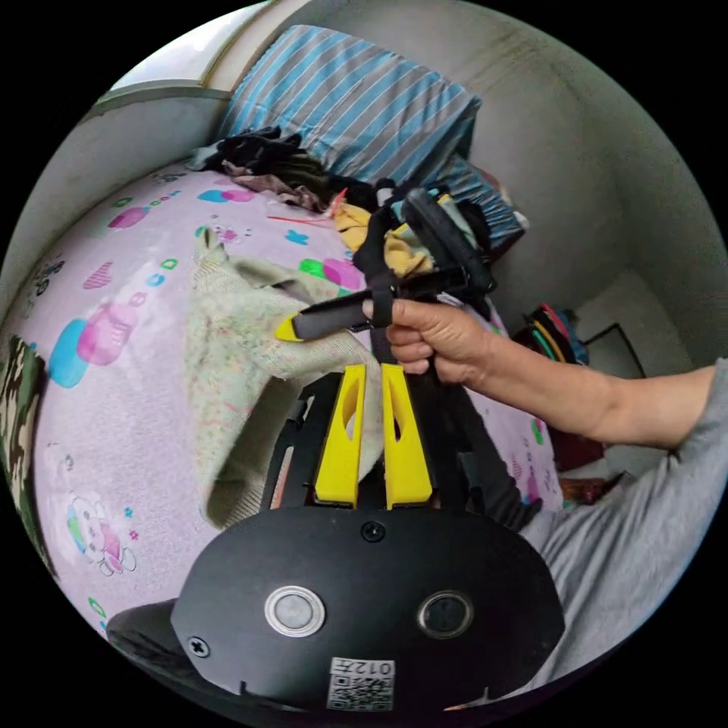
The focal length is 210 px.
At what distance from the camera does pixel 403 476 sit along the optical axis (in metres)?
0.067

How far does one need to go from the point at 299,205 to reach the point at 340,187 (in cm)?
37.1

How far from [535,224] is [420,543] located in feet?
8.940

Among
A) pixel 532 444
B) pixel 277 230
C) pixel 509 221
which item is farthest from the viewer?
pixel 509 221

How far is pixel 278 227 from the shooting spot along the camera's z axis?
0.575m

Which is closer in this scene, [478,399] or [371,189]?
[478,399]

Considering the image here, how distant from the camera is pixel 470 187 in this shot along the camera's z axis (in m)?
1.008

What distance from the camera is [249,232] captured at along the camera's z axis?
496 mm

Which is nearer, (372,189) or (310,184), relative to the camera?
(310,184)

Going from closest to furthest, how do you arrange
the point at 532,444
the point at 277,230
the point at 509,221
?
the point at 277,230 → the point at 532,444 → the point at 509,221

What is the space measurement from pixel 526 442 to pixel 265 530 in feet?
3.506

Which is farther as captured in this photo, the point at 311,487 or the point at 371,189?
the point at 371,189

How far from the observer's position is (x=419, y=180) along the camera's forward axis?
961mm

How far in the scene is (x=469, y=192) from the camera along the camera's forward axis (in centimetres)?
103.9

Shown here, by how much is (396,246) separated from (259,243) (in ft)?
1.453

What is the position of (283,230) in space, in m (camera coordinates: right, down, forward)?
(-0.281, -0.454, 0.580)

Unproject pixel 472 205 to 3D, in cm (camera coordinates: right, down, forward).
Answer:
(68.2, -107.8, 106.8)

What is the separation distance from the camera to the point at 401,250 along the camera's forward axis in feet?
2.231

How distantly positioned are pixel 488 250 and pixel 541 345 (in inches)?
44.53

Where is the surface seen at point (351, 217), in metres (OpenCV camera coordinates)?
(-0.074, -0.636, 0.763)

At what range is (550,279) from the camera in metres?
2.037

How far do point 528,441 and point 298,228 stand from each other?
4.200ft

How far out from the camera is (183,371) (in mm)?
258
